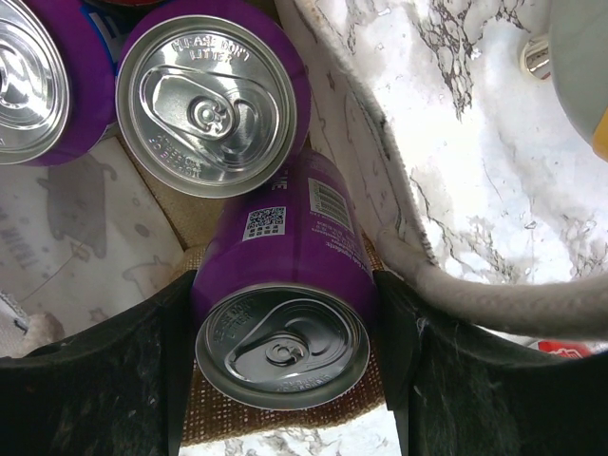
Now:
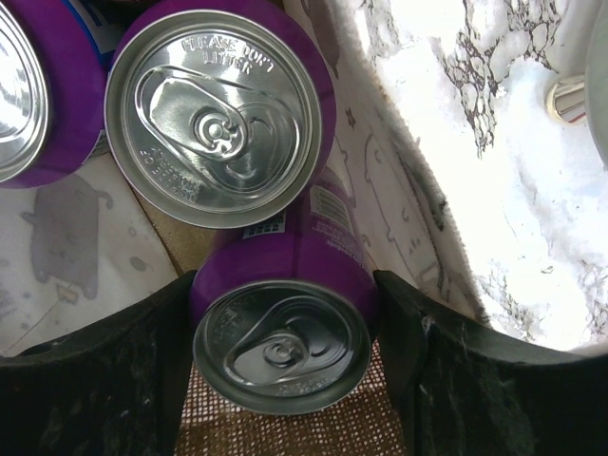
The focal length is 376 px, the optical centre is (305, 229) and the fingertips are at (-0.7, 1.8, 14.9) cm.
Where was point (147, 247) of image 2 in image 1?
[150, 216]
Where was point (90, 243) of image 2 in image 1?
[98, 209]
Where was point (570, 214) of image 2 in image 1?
[549, 170]
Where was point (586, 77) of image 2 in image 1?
[550, 36]
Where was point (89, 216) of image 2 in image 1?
[96, 185]
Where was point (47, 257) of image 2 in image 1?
[62, 219]
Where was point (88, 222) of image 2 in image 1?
[96, 194]
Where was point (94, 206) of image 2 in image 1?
[100, 177]
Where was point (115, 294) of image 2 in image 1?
[122, 256]
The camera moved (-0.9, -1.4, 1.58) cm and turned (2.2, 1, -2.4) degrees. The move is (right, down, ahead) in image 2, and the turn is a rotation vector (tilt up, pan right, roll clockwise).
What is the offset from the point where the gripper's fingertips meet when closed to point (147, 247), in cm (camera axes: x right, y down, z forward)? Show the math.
Same point in image 1: (150, 216)
Lens distortion: small
Without the rotation = (150, 216) rotated by (-2.2, -1, 2.4) degrees = (143, 224)
Shift in y = 224 - 247 = -23 px
Pixels from centre = 224 - 229 = -5 px
Depth = (focal length × move down - pixels from centre × move ahead) / shift = (376 × (-1.4) - (-5) × 1.58) / (-23) = (-526.4 - (-7.9)) / (-23) = -518.5 / (-23) = 22.5 cm
Right of the camera = (x - centre x) × depth / focal length = (147 - 305) × 22.5 / 376 = -9.5 cm
Down from the camera = (y - centre y) × depth / focal length = (247 - 229) × 22.5 / 376 = 1.1 cm
From the fingertips = (right, down, depth) - fingertips = (-9.5, 1.1, 22.5) - (-0.7, 1.8, 14.9) = (-8.8, -0.7, 7.6) cm
Is that point where the fingertips would close? no
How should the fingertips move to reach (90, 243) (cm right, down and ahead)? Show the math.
Same point in image 1: (98, 209)
Lens distortion: small
Without the rotation = (98, 209) rotated by (-2.2, -1, 2.4) degrees = (90, 214)
Shift in y = 214 - 243 = -29 px
Pixels from centre = 214 - 229 = -15 px
Depth = (focal length × move down - pixels from centre × move ahead) / shift = (376 × (-1.4) - (-15) × 1.58) / (-29) = (-526.4 - (-23.7)) / (-29) = -502.7 / (-29) = 17.3 cm
Right of the camera = (x - centre x) × depth / focal length = (90 - 305) × 17.3 / 376 = -9.9 cm
Down from the camera = (y - centre y) × depth / focal length = (243 - 229) × 17.3 / 376 = 0.6 cm
From the fingertips = (right, down, depth) - fingertips = (-9.9, 0.6, 17.3) - (-0.7, 1.8, 14.9) = (-9.2, -1.2, 2.4) cm
Is that point where the fingertips would close? no
